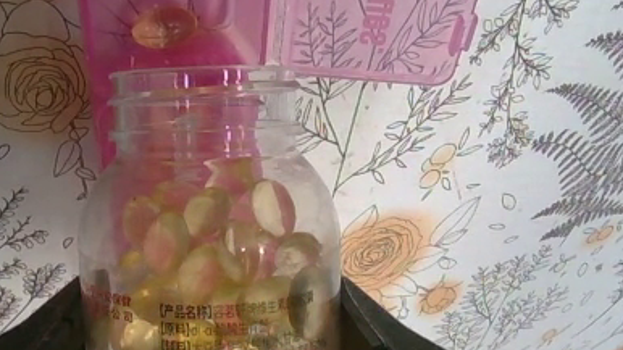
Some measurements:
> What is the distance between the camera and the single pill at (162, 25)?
0.123 meters from the camera.
